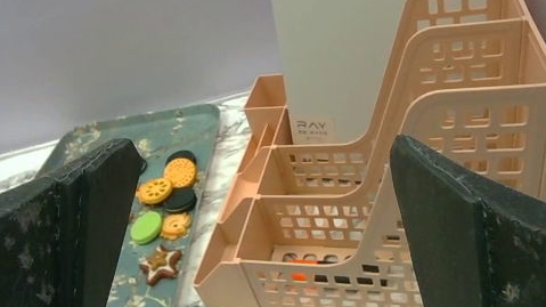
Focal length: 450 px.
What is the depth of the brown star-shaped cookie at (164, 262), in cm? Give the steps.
Physical span ≈ 4.8 cm
Opposite edges: (141, 270), (180, 257)
Span in pixels = sqrt((180 - 141)^2 + (270 - 257)^2) = 41 px
Distance from the camera = focal length * physical span / span in pixels = 450 * 4.8 / 41 = 52.7 cm
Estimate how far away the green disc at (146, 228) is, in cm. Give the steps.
Physical span ≈ 4.0 cm
Opposite edges: (146, 213), (146, 242)
Span in pixels = 242 - 213 = 29 px
Distance from the camera = focal length * physical span / span in pixels = 450 * 4.0 / 29 = 62.1 cm
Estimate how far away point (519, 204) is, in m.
0.09
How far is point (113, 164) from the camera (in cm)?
12.8
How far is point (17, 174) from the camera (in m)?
0.78
